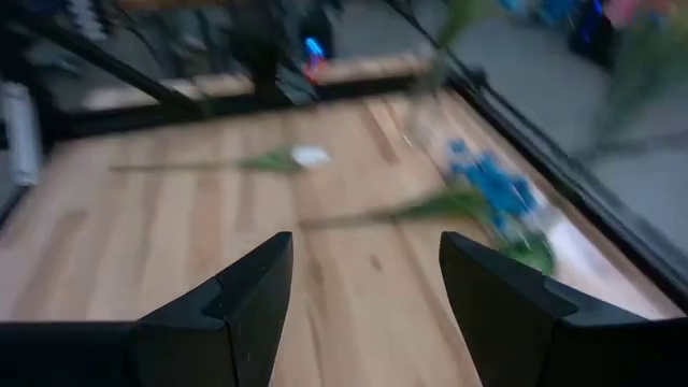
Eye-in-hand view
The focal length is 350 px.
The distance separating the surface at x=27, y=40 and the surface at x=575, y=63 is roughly 3392 millimeters.
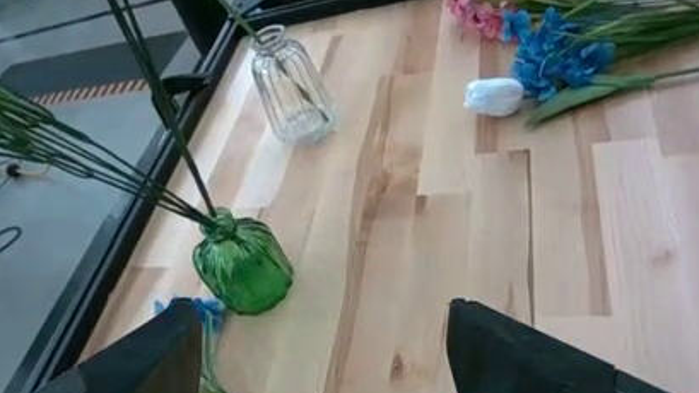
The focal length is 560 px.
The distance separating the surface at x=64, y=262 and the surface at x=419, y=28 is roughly 1770 millimeters.
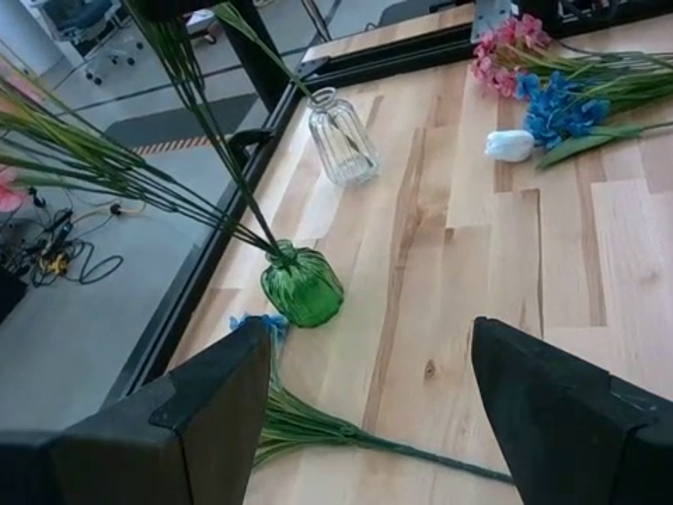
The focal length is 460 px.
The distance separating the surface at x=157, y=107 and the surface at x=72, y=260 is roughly 1535 millimeters.
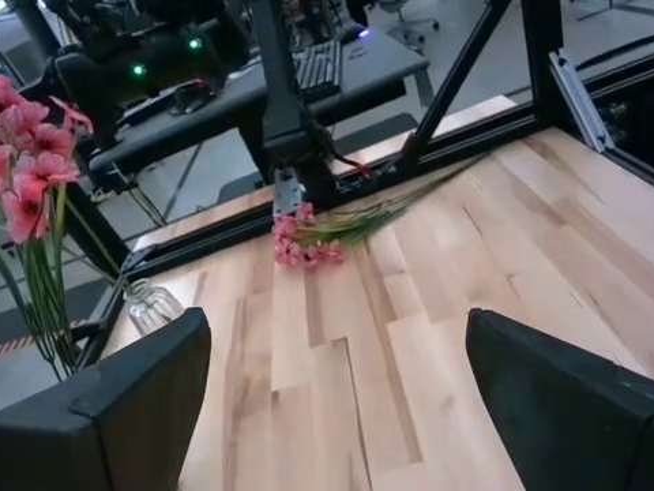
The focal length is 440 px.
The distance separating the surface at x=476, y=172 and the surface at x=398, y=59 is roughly 511 millimeters.
